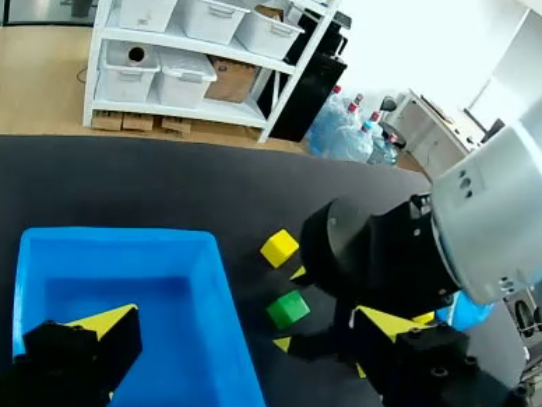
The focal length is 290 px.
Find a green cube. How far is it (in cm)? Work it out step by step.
Location: (289, 308)
Edge pixels: (273, 319), (304, 299)
Apparent size = sqrt((304 - 273)^2 + (319 - 299)^2) = 37 px
Real size ≈ 3.9 cm
Distance = focal length * real size / apparent size = 290 * 3.9 / 37 = 30.6 cm
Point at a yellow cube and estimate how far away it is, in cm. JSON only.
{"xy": [280, 246], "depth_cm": 34.8}
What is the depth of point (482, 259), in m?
0.116
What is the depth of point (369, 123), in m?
1.813
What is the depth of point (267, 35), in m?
1.342
